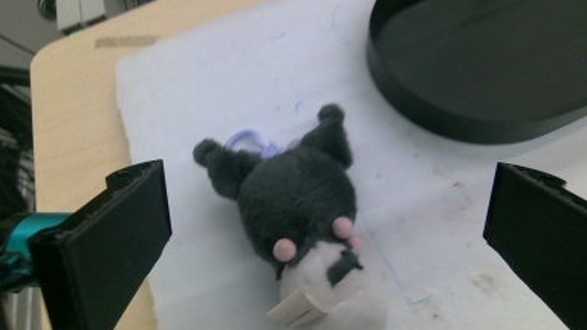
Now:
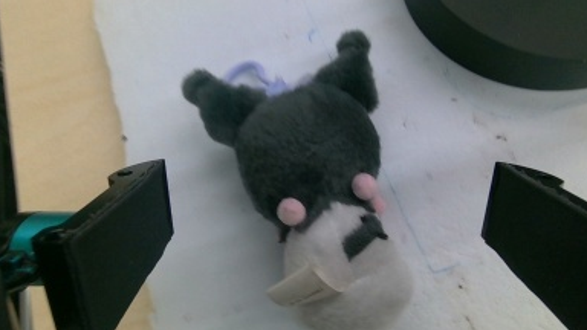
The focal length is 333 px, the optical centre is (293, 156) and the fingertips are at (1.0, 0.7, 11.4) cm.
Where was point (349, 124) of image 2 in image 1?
[328, 178]
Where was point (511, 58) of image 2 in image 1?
[459, 121]
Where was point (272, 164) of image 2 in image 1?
[268, 212]
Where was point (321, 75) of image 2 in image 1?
[306, 140]
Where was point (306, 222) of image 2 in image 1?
[297, 258]
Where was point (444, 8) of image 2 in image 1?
[400, 85]
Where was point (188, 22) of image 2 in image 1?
[196, 99]
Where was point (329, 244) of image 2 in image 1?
[316, 274]
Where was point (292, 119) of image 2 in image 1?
[283, 176]
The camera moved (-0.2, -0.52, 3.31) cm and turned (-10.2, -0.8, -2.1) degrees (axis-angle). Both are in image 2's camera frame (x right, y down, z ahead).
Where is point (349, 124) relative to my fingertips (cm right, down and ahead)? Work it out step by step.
In image 1: (328, 178)
Lens distortion: small
With the camera's turn undone = (328, 178) rotated by (10.2, 0.8, 2.1) degrees = (333, 120)
Shift in x = 333 − 349 = -16 px
Pixels from centre = 333 − 293 = 40 px
Depth = (focal length × move right − pixels from centre × move ahead) ÷ shift = (333 × (-0.2) − 40 × 3.31) ÷ (-16) = (-66.6 − 132.4) ÷ (-16) = -199 ÷ (-16) = 12.4 cm
Right of the camera = (x − centre x) × depth ÷ focal length = (349 − 293) × 12.4 ÷ 333 = 2.1 cm
Down from the camera = (y − centre y) × depth ÷ focal length = (124 − 156) × 12.4 ÷ 333 = -1.2 cm
Offset = (right, down, depth) − fingertips = (2.1, -1.2, 12.4) − (1.0, 0.7, 11.4) = (1.1, -1.9, 1.0) cm
Between the fingers? no
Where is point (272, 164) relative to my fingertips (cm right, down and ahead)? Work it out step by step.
In image 1: (268, 212)
Lens distortion: small
With the camera's turn undone = (268, 212) rotated by (10.2, 0.8, 2.1) degrees = (272, 151)
Shift in y = 151 − 164 = -13 px
Pixels from centre = 151 − 156 = -5 px
Depth = (focal length × move down − pixels from centre × move ahead) ÷ shift = (333 × (-0.52) − (-5) × 3.31) ÷ (-13) = (-173.16 − (-16.55)) ÷ (-13) = -156.61 ÷ (-13) = 12.0 cm
Right of the camera = (x − centre x) × depth ÷ focal length = (272 − 293) × 12.0 ÷ 333 = -0.8 cm
Down from the camera = (y − centre y) × depth ÷ focal length = (164 − 156) × 12.0 ÷ 333 = 0.3 cm
Offset = (right, down, depth) − fingertips = (-0.8, 0.3, 12.0) − (1.0, 0.7, 11.4) = (-1.8, -0.4, 0.6) cm
Between the fingers? maybe
